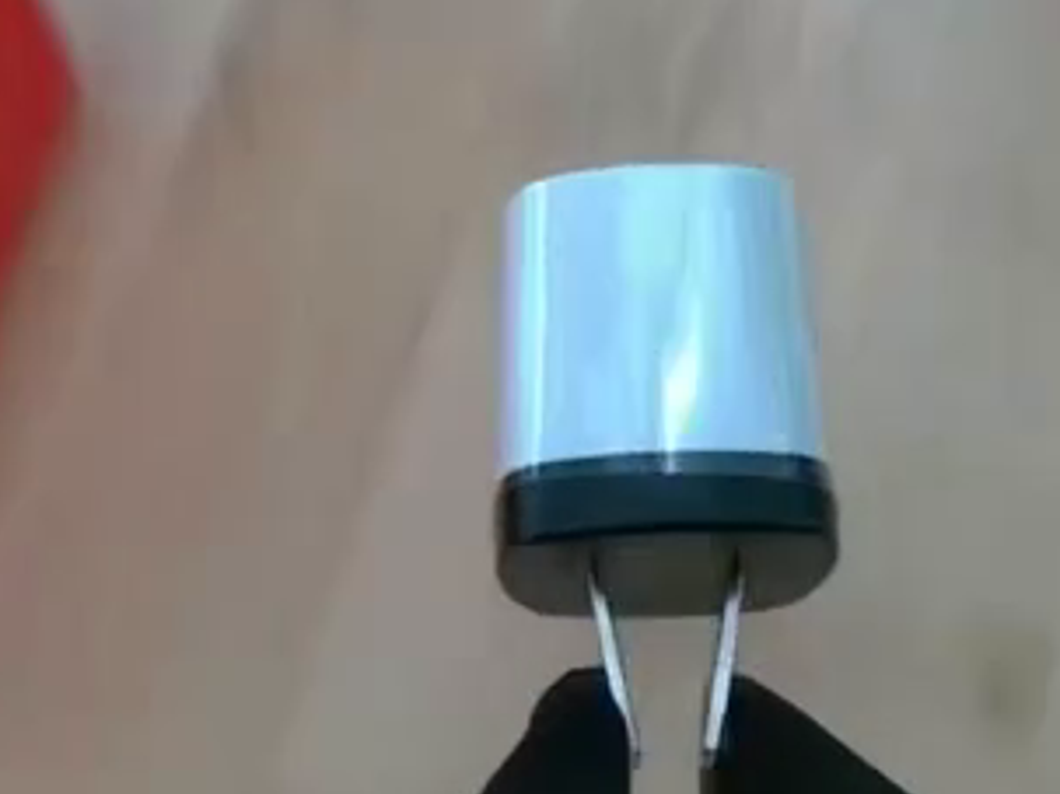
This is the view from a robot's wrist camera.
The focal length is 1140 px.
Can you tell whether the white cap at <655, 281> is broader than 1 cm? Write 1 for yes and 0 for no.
1
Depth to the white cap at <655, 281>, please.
~9.7 cm
